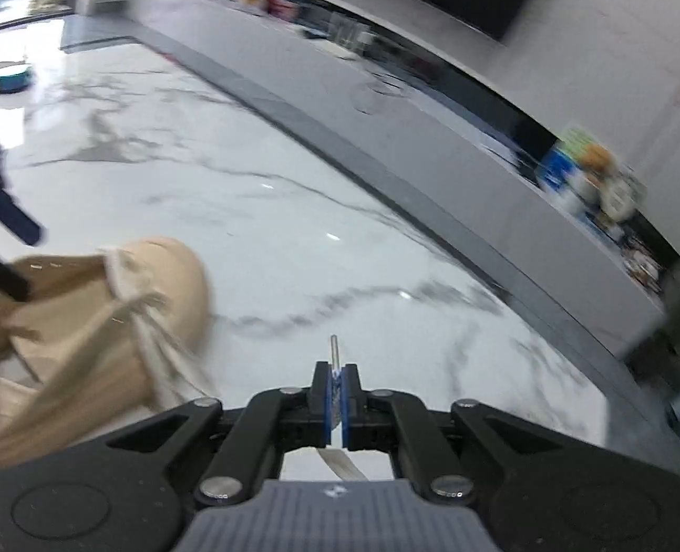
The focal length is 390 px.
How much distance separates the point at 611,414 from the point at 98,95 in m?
1.754

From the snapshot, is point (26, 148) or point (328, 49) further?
point (328, 49)

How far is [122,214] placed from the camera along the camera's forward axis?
1.244 feet

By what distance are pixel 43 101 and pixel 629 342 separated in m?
2.025

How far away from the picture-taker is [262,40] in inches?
63.39

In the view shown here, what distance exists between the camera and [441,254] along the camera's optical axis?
0.562 metres

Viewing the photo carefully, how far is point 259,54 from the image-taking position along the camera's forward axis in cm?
165.1

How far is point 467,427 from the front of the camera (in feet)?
0.265

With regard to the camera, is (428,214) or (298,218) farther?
(428,214)

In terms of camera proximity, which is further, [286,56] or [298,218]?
[286,56]

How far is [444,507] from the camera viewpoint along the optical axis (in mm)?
49

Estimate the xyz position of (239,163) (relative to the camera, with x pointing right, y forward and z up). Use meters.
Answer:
(-0.140, 0.523, 0.158)

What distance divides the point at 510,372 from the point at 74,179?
0.583 meters

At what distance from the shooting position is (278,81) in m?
1.673

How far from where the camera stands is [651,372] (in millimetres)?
1337

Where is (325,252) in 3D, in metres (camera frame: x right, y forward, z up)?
(-0.017, 0.464, 0.027)

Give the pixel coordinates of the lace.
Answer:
(341,464)

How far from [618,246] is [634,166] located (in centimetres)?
35.3
